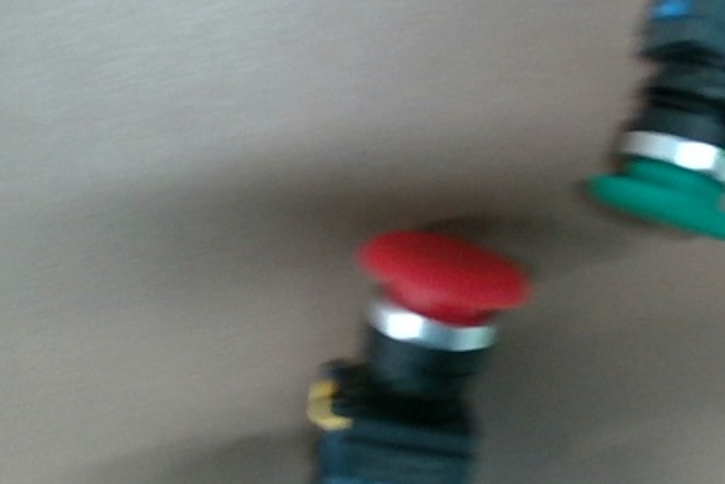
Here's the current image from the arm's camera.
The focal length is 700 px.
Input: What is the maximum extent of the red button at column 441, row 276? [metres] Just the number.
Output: 0.038
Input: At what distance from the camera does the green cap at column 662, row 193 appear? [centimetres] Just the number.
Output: 15.9
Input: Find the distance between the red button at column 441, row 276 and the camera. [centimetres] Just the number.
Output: 15.3
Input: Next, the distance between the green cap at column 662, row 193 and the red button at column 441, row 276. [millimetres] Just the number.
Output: 54
